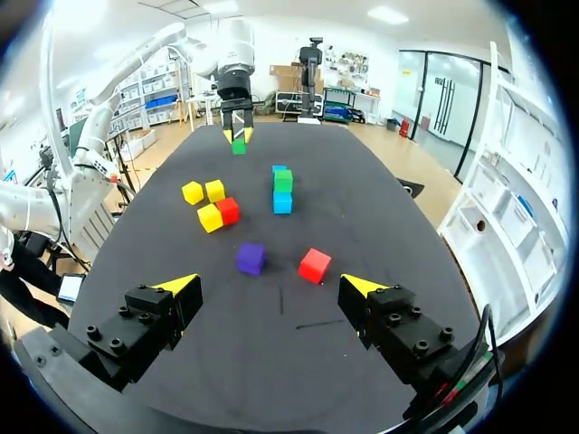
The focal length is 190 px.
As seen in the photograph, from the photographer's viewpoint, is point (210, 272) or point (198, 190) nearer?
point (210, 272)

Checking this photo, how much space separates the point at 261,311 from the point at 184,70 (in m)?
4.991

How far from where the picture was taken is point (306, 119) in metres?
2.444

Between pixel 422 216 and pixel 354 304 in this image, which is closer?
pixel 354 304

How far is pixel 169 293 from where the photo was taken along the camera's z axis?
71 mm

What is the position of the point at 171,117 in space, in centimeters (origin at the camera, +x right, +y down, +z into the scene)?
(-257.3, -227.3, 371.5)

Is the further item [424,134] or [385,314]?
[424,134]

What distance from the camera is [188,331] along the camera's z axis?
0.173 meters

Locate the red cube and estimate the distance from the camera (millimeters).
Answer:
[314, 266], 220 millimeters

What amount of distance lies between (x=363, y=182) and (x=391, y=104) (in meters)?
4.959

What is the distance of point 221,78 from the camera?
369mm

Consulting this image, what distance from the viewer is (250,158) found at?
0.500m

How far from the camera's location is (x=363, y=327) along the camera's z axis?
0.074 metres

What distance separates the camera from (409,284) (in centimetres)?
21.6

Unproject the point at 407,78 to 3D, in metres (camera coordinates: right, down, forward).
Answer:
(3.040, -3.108, 2.866)

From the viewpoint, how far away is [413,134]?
127.54 inches

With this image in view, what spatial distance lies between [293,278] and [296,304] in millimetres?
36

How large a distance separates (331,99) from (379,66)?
5.420 feet
